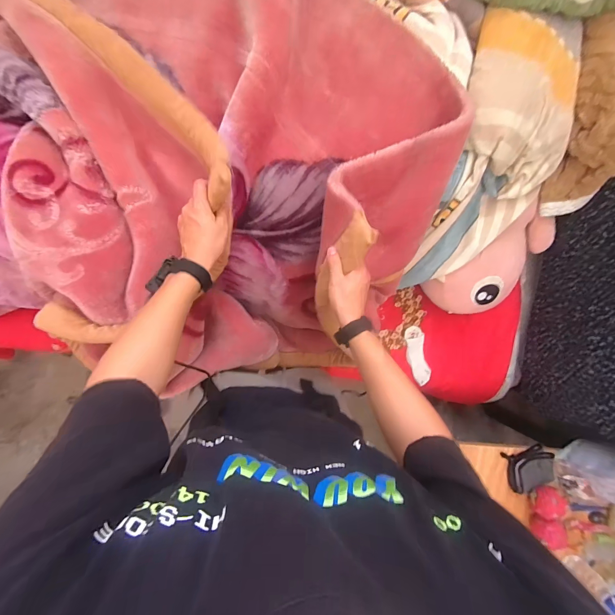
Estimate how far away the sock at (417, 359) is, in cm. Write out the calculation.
Opposite edges: (411, 325), (423, 386)
Physical span ≈ 19.9 cm
Span in the image = √((423 − 411)² + (386 − 325)²) = 62 px
Focal length ≈ 310 px
Distance from the camera = focal length × physical span ÷ span in the image = 310 × 19.9 ÷ 62 = 99.5 cm
